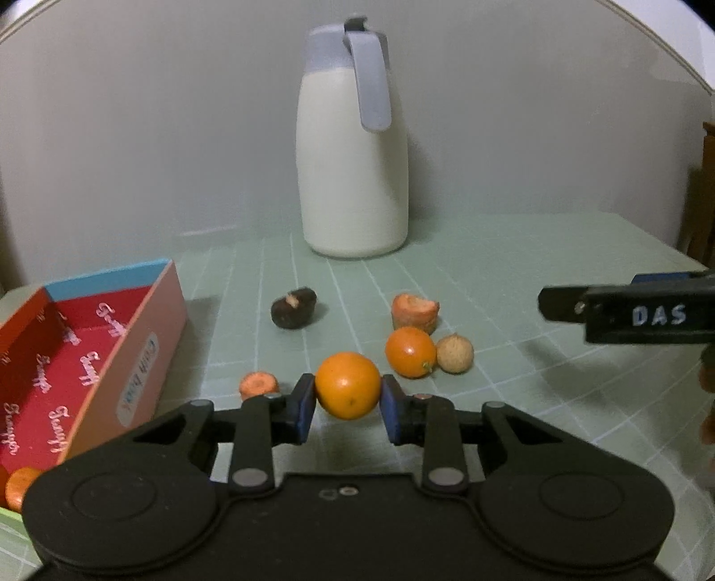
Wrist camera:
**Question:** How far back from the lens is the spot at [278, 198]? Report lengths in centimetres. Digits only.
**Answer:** 47.1

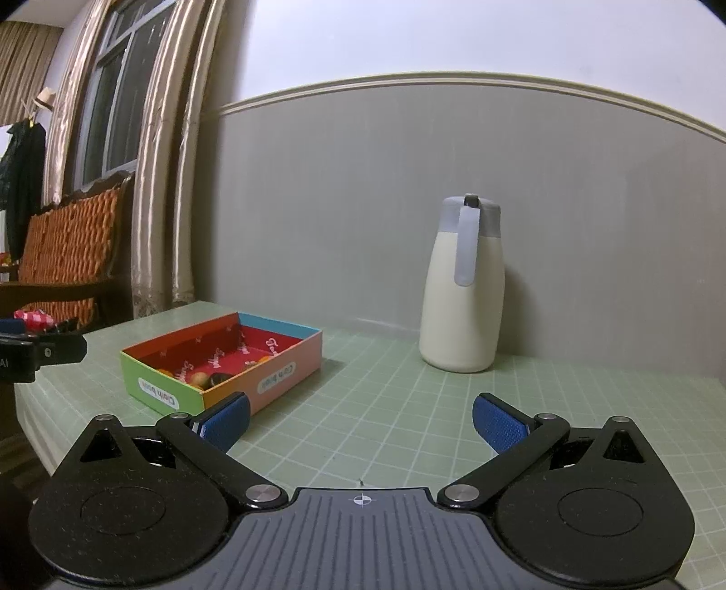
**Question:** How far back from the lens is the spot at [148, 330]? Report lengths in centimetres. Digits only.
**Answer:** 58.5

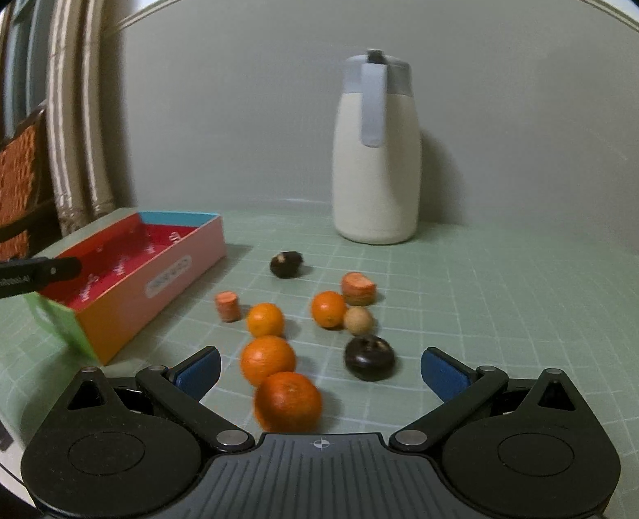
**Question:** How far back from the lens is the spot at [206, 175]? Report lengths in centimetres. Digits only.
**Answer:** 63.9

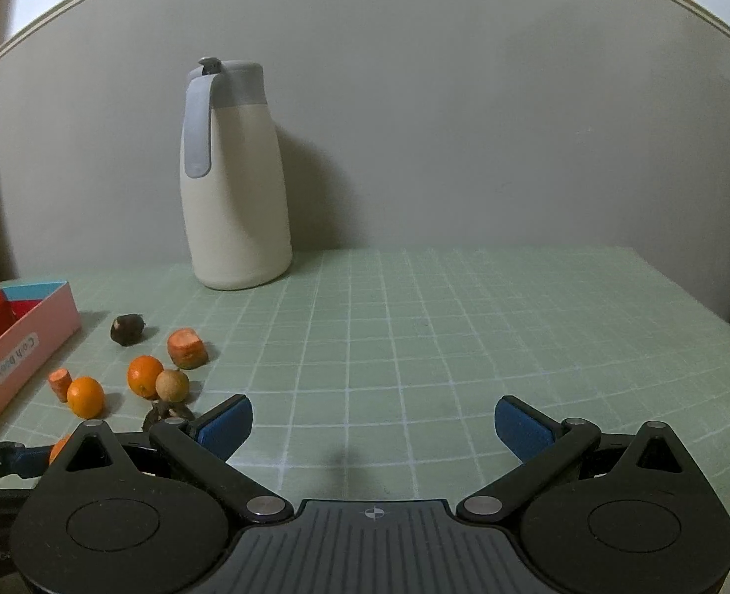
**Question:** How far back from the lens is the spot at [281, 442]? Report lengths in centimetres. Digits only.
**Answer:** 21.5

